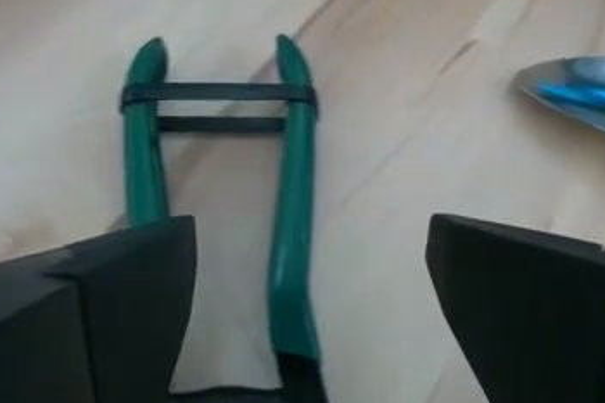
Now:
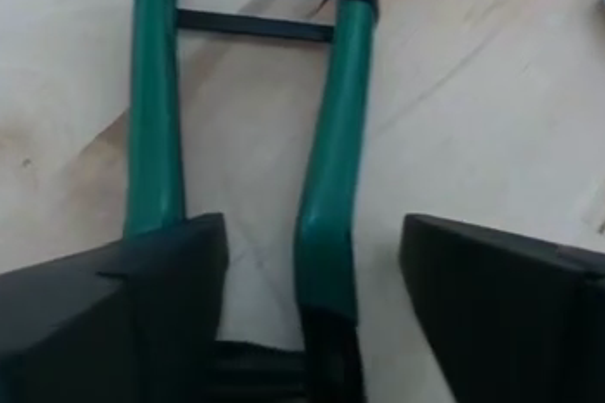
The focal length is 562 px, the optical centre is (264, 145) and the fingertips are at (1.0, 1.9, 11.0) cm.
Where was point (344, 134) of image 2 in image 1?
[297, 210]
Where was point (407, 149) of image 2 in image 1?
[357, 225]
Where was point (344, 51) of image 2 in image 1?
[293, 144]
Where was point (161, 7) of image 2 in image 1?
[144, 123]
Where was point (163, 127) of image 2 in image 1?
[152, 217]
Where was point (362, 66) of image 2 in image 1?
[307, 156]
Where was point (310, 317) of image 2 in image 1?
[284, 360]
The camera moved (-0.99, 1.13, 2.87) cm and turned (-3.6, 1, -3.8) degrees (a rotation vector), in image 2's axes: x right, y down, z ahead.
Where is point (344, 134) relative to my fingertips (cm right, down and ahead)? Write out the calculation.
In image 1: (297, 210)
Lens distortion: small
Without the rotation = (297, 210) rotated by (3.6, -1, 3.8) degrees = (284, 176)
Parallax in x = 284 - 344 = -60 px
Pixels from centre = 284 - 264 = 20 px
Depth = (focal length · move right - pixels from centre · move ahead) / parallax = (562 · (-0.99) - 20 · 2.87) / (-60) = (-556.38 - 57.4) / (-60) = -613.78 / (-60) = 10.2 cm
Right of the camera = (x - centre x) · depth / focal length = (344 - 264) · 10.2 / 562 = 1.5 cm
Down from the camera = (y - centre y) · depth / focal length = (134 - 145) · 10.2 / 562 = -0.2 cm
From the fingertips = (right, down, depth) - fingertips = (1.5, -0.2, 10.2) - (1.0, 1.9, 11.0) = (0.5, -2.1, -0.8) cm
Between the fingers? no
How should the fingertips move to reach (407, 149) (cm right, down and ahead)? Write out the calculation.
In image 1: (357, 225)
Lens distortion: small
Without the rotation = (357, 225) rotated by (3.6, -1, 3.8) degrees = (342, 195)
Parallax in x = 342 - 407 = -65 px
Pixels from centre = 342 - 264 = 78 px
Depth = (focal length · move right - pixels from centre · move ahead) / parallax = (562 · (-0.99) - 78 · 2.87) / (-65) = (-556.38 - 223.86) / (-65) = -780.24 / (-65) = 12.0 cm
Right of the camera = (x - centre x) · depth / focal length = (407 - 264) · 12.0 / 562 = 3.1 cm
Down from the camera = (y - centre y) · depth / focal length = (149 - 145) · 12.0 / 562 = 0.1 cm
From the fingertips = (right, down, depth) - fingertips = (3.1, 0.1, 12.0) - (1.0, 1.9, 11.0) = (2.1, -1.8, 1.0) cm
Between the fingers? no
